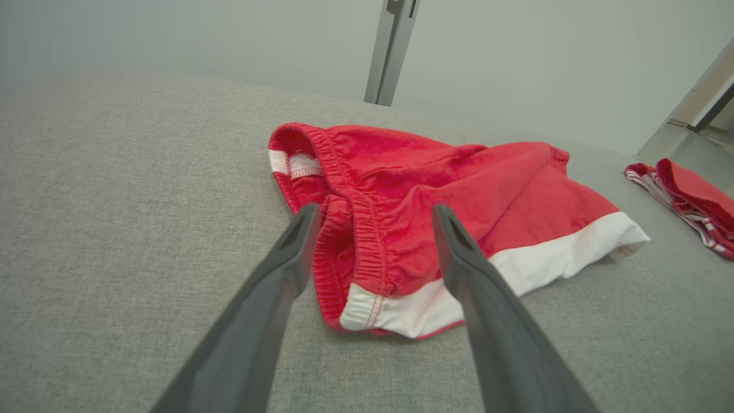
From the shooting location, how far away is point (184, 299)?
0.500ft

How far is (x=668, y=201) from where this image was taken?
374mm

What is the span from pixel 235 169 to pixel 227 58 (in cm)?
52.8

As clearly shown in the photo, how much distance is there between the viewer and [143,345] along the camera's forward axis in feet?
0.439

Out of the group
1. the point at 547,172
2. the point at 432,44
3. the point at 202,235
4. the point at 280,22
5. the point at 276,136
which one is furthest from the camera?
the point at 432,44

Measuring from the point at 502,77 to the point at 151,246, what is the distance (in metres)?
0.828

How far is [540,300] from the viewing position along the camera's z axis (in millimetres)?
202

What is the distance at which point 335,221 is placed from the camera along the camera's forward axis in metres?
0.169

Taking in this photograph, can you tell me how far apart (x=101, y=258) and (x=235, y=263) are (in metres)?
0.077

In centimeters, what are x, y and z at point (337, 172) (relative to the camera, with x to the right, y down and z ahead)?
(-2.3, -1.8, 20.4)

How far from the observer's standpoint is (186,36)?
1.918 ft

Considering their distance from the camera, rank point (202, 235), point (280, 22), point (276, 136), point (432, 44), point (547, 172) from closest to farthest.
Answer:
point (202, 235) < point (276, 136) < point (547, 172) < point (280, 22) < point (432, 44)

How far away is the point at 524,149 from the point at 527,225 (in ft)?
0.269

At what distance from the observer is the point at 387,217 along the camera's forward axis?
178mm

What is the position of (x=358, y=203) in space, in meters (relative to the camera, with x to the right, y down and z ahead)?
(-0.006, 0.005, 0.175)

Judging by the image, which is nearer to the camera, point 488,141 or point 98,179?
point 98,179

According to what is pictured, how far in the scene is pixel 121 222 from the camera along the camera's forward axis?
0.177 metres

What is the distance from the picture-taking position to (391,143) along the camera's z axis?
0.796ft

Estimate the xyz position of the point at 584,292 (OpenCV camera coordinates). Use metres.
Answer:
(0.172, 0.077, 0.217)

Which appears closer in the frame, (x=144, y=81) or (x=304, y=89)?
(x=144, y=81)

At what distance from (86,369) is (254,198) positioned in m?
0.132

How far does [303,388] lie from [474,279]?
11.6 centimetres

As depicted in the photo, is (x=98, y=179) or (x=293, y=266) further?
(x=98, y=179)
